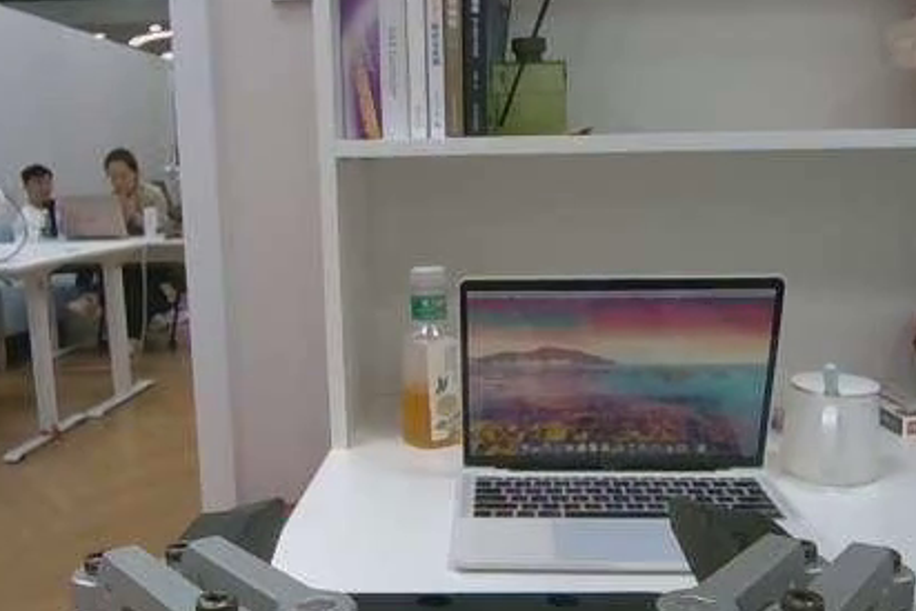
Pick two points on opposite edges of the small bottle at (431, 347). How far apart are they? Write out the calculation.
Actual size ~ 20.3 cm
Opposite edges: (431, 267), (431, 447)
Size in the image = 447 - 267 = 180 px
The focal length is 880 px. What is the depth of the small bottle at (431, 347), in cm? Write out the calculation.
Distance from the camera = focal length * actual size / size in the image = 880 * 20.3 / 180 = 99.2 cm
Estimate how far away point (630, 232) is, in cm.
116.7
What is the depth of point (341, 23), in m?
0.97
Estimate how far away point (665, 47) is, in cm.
112.2
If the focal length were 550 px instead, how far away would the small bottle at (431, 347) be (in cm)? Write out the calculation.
Distance from the camera = focal length * actual size / size in the image = 550 * 20.3 / 180 = 62.0 cm
